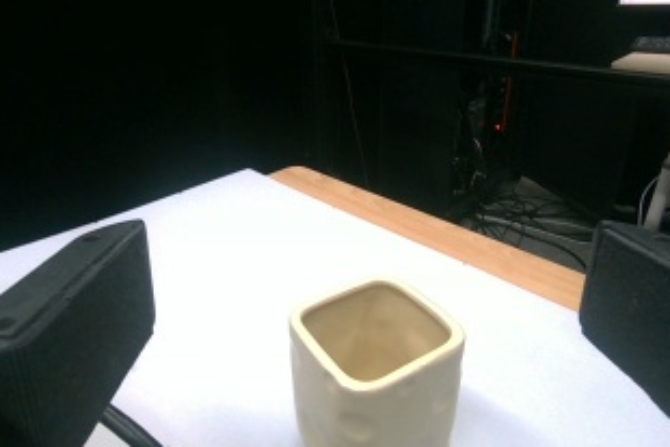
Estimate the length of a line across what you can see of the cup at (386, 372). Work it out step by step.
Physical size ≈ 9.3 cm
Endpoints: (292, 372), (459, 372)
Size in pixels = 459 - 292 = 167 px
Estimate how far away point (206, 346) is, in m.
0.406
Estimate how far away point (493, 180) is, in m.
2.162
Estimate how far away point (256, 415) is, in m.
0.340
